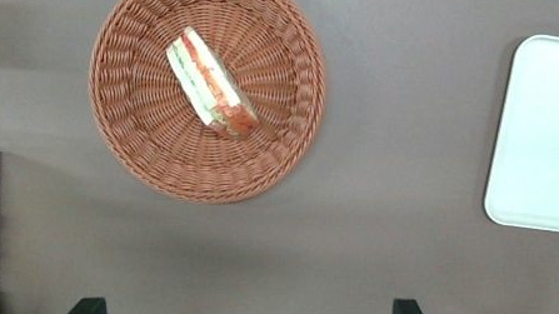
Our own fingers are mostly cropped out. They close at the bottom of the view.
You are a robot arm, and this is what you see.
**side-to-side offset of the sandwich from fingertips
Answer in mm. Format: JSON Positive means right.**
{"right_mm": -77}

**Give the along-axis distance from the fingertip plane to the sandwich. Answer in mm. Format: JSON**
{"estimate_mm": 406}

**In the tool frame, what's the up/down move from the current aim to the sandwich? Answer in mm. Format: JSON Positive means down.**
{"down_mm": -66}

